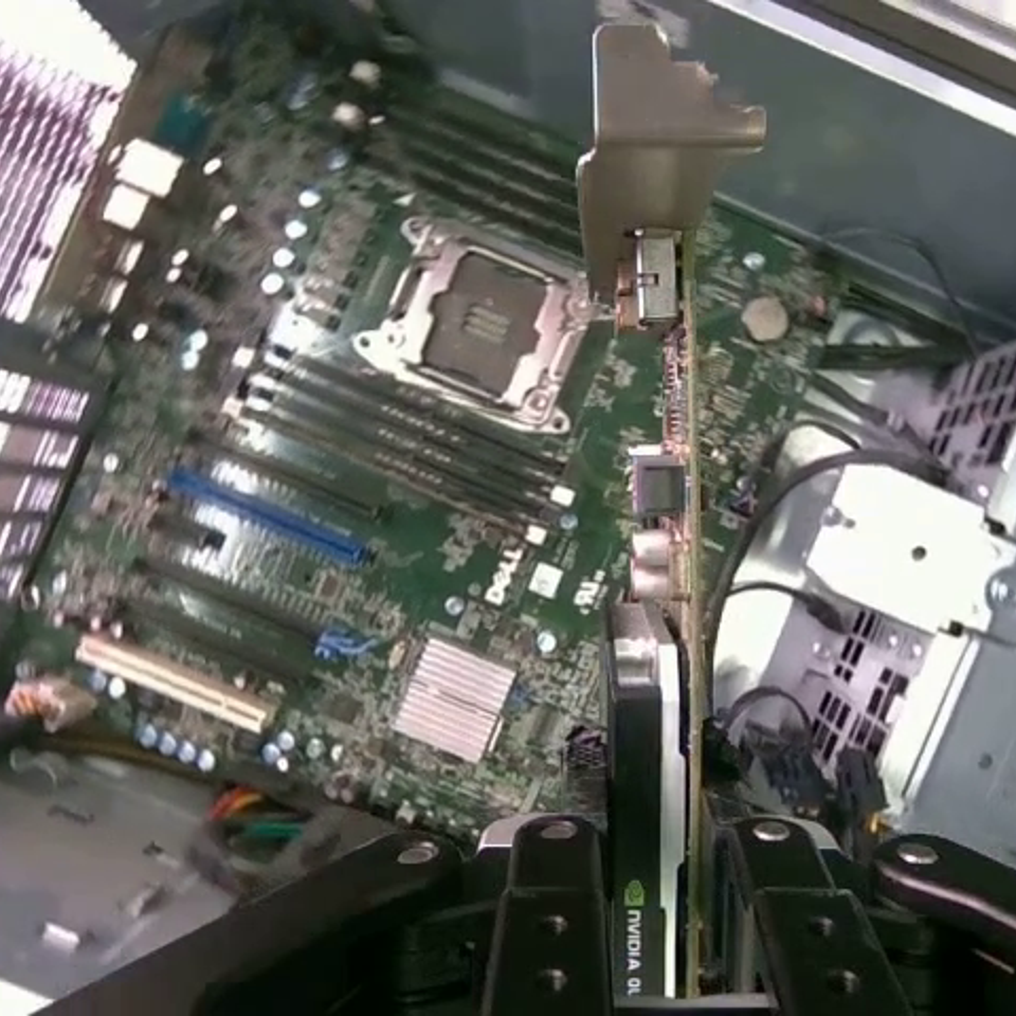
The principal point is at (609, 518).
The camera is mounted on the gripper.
<question>Find the CPU socket in the camera frame (x right, y up, z forward) and report its coordinates in cm.</question>
<answer>(-5.7, 8.4, 37.0)</answer>
<question>xyz of the metal bracket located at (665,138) relative to the camera, in cm, axes x right, y up, z forward.</question>
<answer>(0.8, 5.3, 11.7)</answer>
